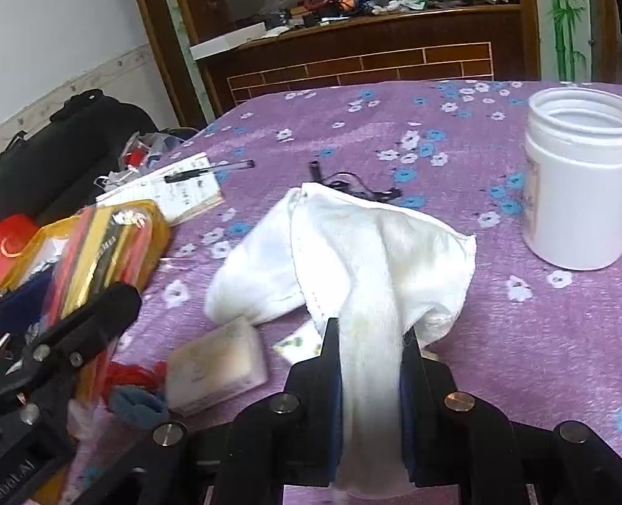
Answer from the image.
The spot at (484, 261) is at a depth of 24.6 cm.
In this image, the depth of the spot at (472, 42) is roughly 90.3 cm.
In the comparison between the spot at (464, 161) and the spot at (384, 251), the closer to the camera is the spot at (384, 251).
